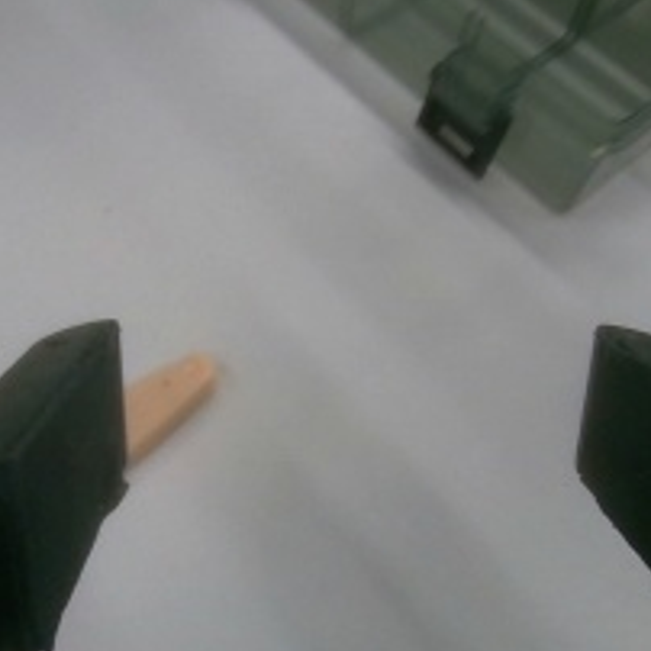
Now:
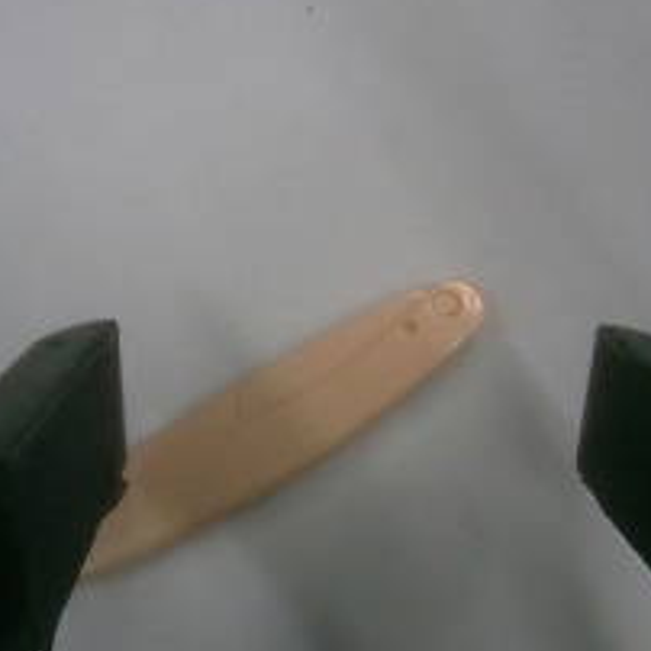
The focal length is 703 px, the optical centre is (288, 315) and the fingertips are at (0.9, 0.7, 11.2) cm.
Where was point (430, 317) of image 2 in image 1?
[180, 375]
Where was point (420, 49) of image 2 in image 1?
[175, 219]
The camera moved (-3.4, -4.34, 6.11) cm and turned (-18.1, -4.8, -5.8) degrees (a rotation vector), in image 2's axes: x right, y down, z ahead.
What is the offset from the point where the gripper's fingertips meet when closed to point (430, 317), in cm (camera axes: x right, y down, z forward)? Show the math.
In image 1: (180, 375)
Lens distortion: small
With the camera's turn undone = (180, 375) rotated by (18.1, 4.8, 5.8) degrees = (244, 142)
Disparity in x = 244 - 430 = -186 px
Pixels from centre = 244 - 288 = -44 px
Depth = (focal length · move right - pixels from centre · move ahead) / disparity = (703 · (-3.4) - (-44) · 6.11) / (-186) = (-2390.2 - (-268.84)) / (-186) = -2121.36 / (-186) = 11.4 cm
Right of the camera = (x - centre x) · depth / focal length = (430 - 288) · 11.4 / 703 = 2.3 cm
Down from the camera = (y - centre y) · depth / focal length = (317 - 315) · 11.4 / 703 = 0.0 cm
From the fingertips = (right, down, depth) - fingertips = (2.3, 0.0, 11.4) - (0.9, 0.7, 11.2) = (1.4, -0.7, 0.2) cm
Between the fingers? yes
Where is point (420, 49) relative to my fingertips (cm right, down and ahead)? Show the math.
In image 1: (175, 219)
Lens distortion: small
With the camera's turn undone = (175, 219) rotated by (18.1, 4.8, 5.8) degrees = (250, -33)
Disparity in x = 250 - 420 = -170 px
Pixels from centre = 250 - 288 = -38 px
Depth = (focal length · move right - pixels from centre · move ahead) / disparity = (703 · (-3.4) - (-38) · 6.11) / (-170) = (-2390.2 - (-232.18)) / (-170) = -2158.02 / (-170) = 12.7 cm
Right of the camera = (x - centre x) · depth / focal length = (420 - 288) · 12.7 / 703 = 2.4 cm
Down from the camera = (y - centre y) · depth / focal length = (49 - 315) · 12.7 / 703 = -4.8 cm
From the fingertips = (right, down, depth) - fingertips = (2.4, -4.8, 12.7) - (0.9, 0.7, 11.2) = (1.5, -5.5, 1.5) cm
Between the fingers? no
